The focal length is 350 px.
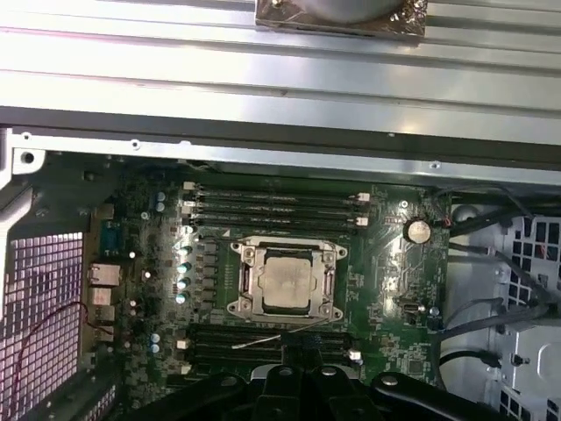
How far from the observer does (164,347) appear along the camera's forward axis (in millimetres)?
312

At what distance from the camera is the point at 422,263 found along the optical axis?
314mm

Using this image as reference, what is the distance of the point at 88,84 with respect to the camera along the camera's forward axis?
33.1 centimetres

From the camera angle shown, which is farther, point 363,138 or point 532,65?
point 532,65

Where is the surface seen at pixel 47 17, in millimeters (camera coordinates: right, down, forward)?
(-224, -189, 330)

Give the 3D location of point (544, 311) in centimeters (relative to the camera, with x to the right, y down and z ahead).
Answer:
(18.9, 6.9, 24.5)

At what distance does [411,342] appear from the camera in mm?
316

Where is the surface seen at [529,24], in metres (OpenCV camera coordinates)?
(0.244, -0.186, 0.337)

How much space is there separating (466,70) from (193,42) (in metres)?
0.269

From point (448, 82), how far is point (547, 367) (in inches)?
10.03

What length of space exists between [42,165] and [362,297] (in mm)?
260

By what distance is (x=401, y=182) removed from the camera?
12.16 inches

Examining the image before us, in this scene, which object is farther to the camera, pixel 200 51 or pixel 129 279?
pixel 200 51

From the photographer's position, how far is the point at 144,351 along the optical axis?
1.027ft

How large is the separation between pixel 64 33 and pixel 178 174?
182 millimetres

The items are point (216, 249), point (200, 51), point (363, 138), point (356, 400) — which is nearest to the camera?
point (356, 400)

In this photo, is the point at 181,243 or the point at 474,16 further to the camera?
the point at 474,16

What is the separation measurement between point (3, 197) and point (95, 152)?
5.4 cm

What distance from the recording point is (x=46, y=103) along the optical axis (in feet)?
1.065

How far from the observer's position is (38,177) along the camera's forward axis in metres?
0.177

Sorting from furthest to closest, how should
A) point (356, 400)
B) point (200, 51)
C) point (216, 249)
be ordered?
point (200, 51), point (216, 249), point (356, 400)

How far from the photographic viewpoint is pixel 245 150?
0.160 meters
